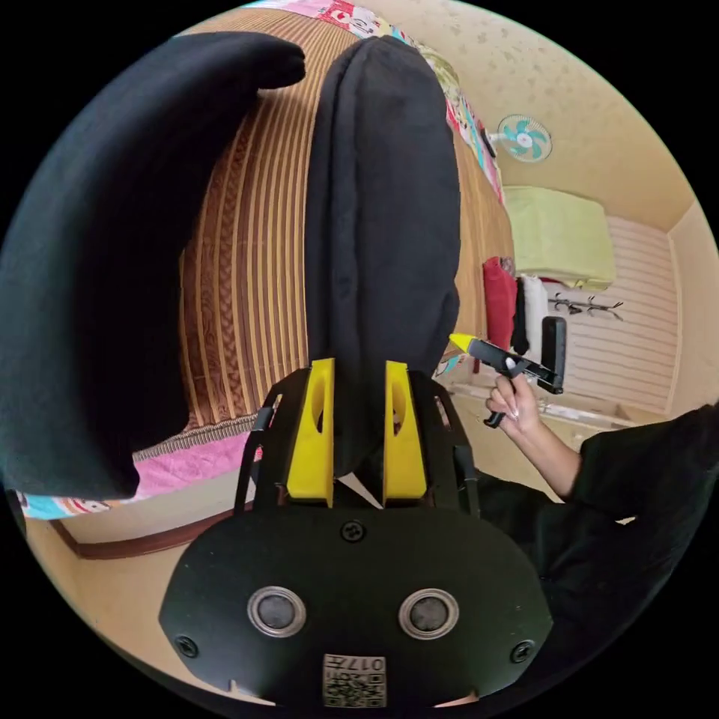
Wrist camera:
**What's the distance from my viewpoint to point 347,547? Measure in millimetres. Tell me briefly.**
Relative to the camera, point 347,547 sits at a depth of 42 mm.

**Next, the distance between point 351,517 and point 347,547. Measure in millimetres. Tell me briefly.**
Between point 351,517 and point 347,547, the distance is 9 mm.

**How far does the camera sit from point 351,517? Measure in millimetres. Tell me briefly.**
Along the camera's viewing axis, point 351,517 is 49 mm out.

